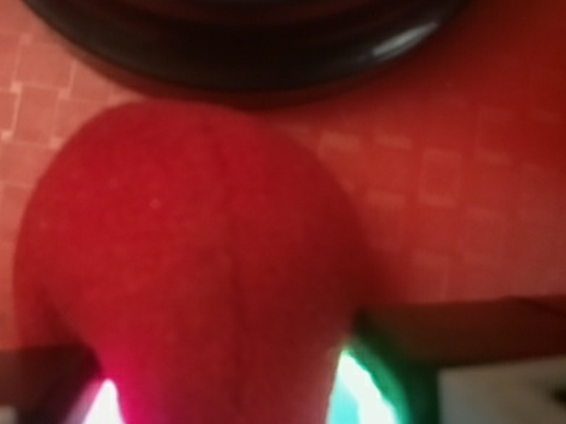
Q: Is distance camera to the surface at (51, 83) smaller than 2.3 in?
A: No.
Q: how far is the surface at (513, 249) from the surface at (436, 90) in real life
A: 1 in.
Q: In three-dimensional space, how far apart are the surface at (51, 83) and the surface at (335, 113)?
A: 2 in.
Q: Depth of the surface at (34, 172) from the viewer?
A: 3 in.
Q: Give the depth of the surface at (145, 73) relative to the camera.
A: 3 in.
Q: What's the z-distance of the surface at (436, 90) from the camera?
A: 3 in.
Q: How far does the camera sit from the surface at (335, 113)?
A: 3 in.
